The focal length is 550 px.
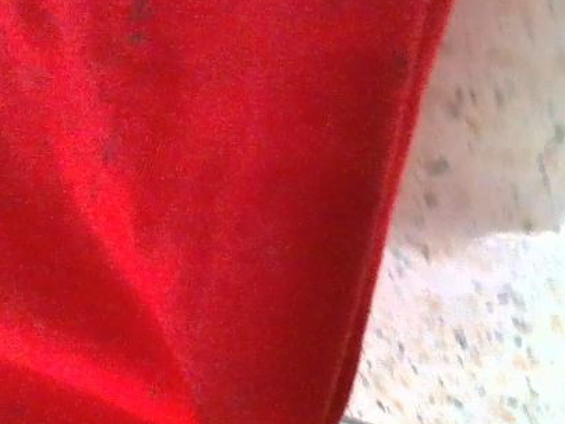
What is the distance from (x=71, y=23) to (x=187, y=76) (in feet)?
0.112

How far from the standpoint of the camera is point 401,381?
0.172 metres

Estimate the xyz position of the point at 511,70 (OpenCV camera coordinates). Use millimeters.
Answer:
(48, -29, 120)

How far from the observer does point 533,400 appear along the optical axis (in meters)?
0.149

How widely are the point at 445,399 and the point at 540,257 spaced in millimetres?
58

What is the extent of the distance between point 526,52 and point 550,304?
0.061 m

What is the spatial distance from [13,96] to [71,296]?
59 mm

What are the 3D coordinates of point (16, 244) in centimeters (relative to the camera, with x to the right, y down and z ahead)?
(-7.5, 0.9, 15.0)

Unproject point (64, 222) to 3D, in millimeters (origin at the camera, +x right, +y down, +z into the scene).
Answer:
(-61, 3, 149)

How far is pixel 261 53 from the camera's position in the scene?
0.124 metres

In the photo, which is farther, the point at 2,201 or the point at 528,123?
the point at 2,201

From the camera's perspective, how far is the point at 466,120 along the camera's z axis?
0.129 metres

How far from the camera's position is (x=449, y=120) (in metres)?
0.131

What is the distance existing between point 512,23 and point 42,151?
122 mm

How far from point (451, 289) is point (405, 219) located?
0.076 feet

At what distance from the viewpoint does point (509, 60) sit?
4.69 inches

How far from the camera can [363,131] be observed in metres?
0.109

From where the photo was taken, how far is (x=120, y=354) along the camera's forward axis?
13.1cm

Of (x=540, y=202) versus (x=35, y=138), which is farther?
(x=35, y=138)

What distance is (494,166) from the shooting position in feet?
0.425
